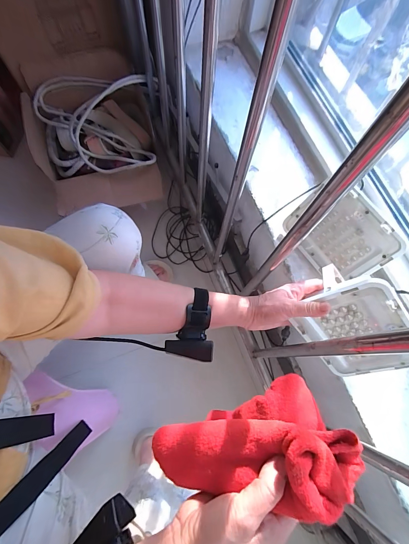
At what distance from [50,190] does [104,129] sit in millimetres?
394

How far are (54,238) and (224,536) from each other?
31.3 cm

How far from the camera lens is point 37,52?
0.788 m

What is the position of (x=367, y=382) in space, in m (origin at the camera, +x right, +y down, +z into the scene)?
(0.288, 0.197, 0.504)

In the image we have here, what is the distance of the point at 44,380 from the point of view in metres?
0.586

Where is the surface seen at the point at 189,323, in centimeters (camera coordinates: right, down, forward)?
(-2.2, 7.3, 40.1)

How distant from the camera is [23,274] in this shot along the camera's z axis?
0.248 m

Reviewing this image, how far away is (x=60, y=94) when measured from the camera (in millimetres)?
854

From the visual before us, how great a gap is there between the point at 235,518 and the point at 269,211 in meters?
0.504

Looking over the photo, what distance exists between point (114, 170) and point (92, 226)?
1.566 ft

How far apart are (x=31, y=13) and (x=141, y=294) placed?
81.6cm

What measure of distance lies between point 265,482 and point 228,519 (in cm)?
4.1

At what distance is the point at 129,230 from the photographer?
0.415m

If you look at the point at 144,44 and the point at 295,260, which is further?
the point at 144,44

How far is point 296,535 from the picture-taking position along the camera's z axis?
74.9 centimetres

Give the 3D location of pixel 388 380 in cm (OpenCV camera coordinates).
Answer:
(32.8, 19.4, 50.8)

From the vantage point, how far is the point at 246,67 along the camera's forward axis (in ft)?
2.299

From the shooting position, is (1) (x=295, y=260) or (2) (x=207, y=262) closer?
(1) (x=295, y=260)

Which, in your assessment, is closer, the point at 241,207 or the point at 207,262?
the point at 241,207

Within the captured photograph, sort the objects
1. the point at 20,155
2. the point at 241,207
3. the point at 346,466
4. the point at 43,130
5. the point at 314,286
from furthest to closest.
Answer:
the point at 20,155
the point at 43,130
the point at 241,207
the point at 314,286
the point at 346,466

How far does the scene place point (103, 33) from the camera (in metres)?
0.816

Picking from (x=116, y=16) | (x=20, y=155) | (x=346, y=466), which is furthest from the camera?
(x=20, y=155)

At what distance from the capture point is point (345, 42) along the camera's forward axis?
2.158 feet
